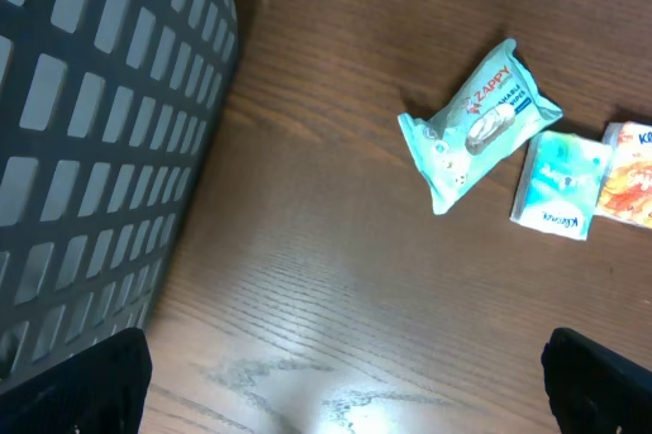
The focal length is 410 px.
How far away is the orange tissue pack located at column 645, row 179 from the hand's fingertips (mm)? Answer in JSON.
Answer: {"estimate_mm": 305}
For this image, determine the depth of the teal wipes pack located at column 498, row 111. Report lengths in mm. Answer in JSON.
Answer: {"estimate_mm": 296}
How much should the claw move across and up or down to aim at the teal wipes pack located at column 498, row 111 (mm)? Answer in JSON. Positive means right and up.
Answer: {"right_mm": 112, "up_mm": 4}
